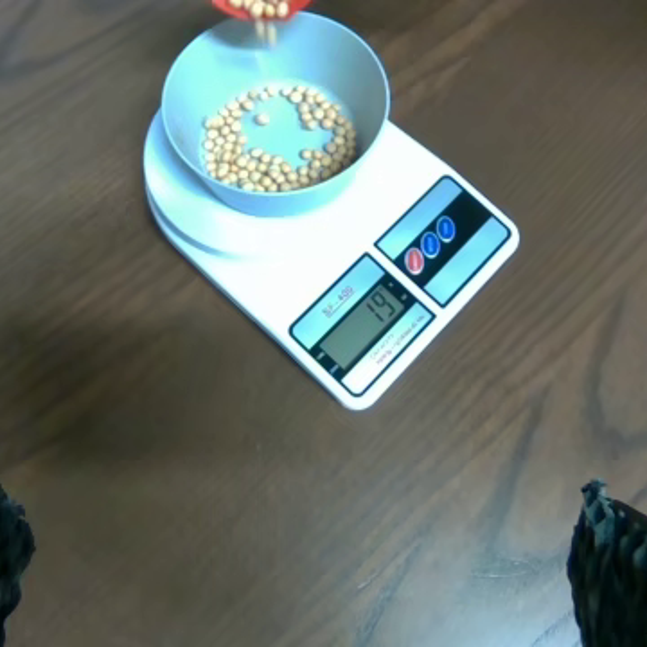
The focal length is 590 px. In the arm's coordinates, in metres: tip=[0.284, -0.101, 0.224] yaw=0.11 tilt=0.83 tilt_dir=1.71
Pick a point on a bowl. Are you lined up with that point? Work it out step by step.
Bowl: pixel (342, 72)
Where the gripper would land if lowered straight down: (315, 544)
Error right in the image ≈ 0.017 m
Error up in the image ≈ 0.258 m
Image right, in the arm's axes = (cos(yaw), sin(yaw)) = (cos(0.11), sin(0.11)) = (0.994, 0.110)
Image up, in the arm's axes = (-sin(yaw), cos(yaw)) = (-0.110, 0.994)
Move = error right · image right + error up · image up = 0.017 · (0.994, 0.110) + 0.258 · (-0.110, 0.994) = (-0.011, 0.258) m
New position = tip + move = (0.284, -0.101) + (-0.011, 0.258) = (0.273, 0.157) m
Distance to move = √((-0.011)² + 0.258²) = 0.258 m
Lined up (within 0.02 m)? 0.258 ≥ 0.02, so no
